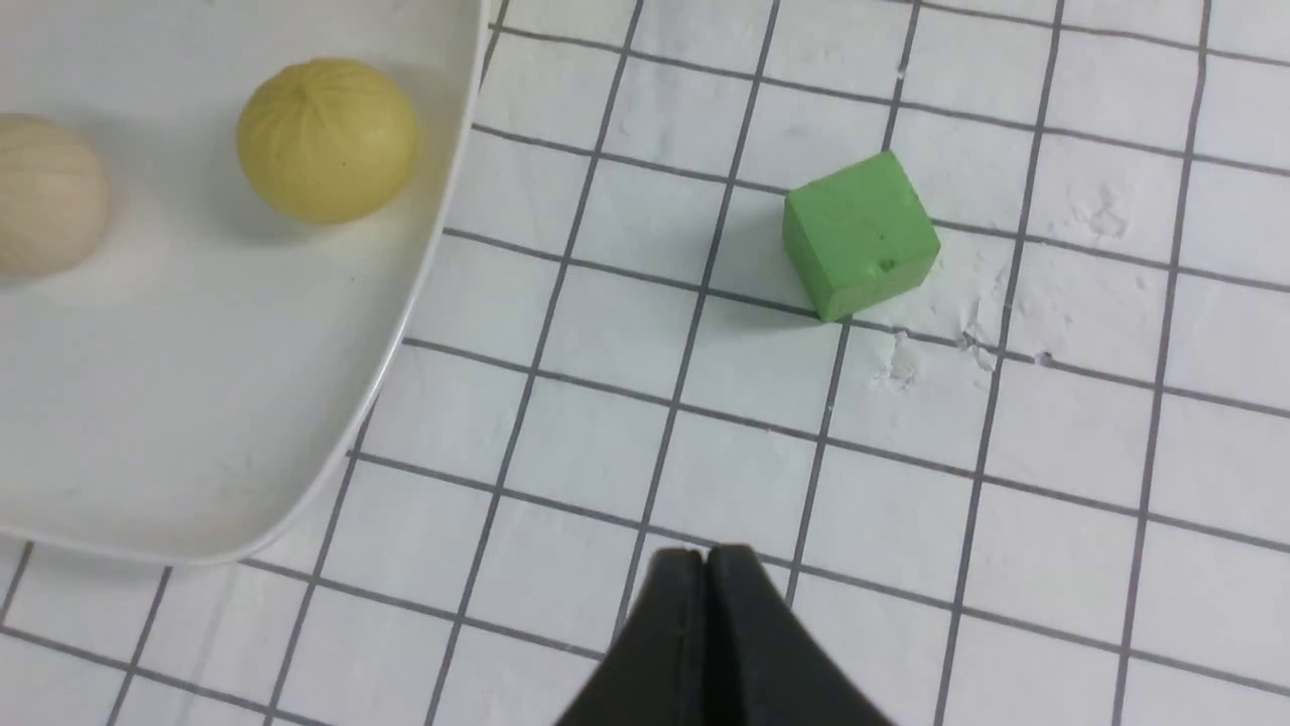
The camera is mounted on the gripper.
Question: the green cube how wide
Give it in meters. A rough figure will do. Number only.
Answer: 0.04

